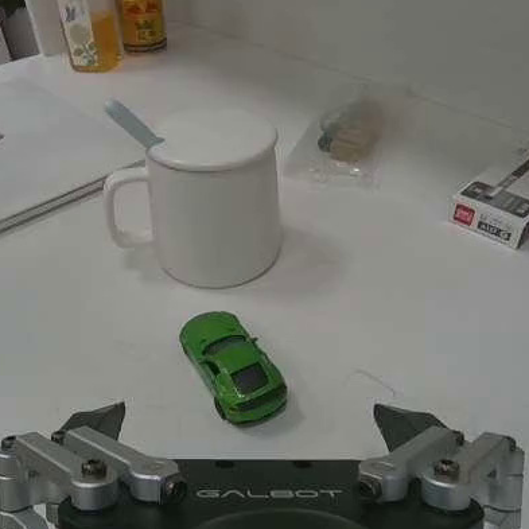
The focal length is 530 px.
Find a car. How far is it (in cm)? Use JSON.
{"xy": [232, 368], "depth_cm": 28.5}
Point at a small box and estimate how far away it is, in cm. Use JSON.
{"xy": [520, 191], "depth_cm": 40.0}
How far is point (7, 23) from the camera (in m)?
2.393
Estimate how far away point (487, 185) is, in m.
0.409
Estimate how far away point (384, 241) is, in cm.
39.9
